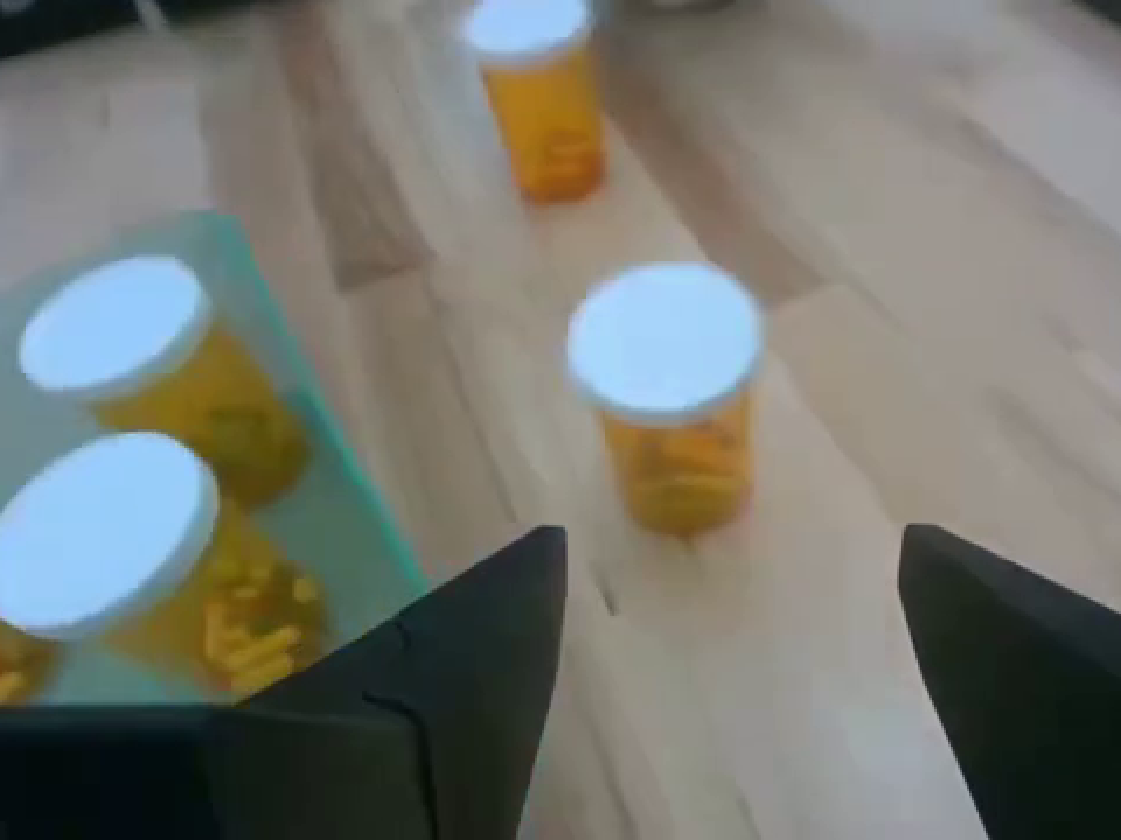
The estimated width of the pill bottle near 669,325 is 0.037 m.
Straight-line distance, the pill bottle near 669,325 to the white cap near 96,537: 0.126 m.
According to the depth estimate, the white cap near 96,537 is 0.151 m from the camera.
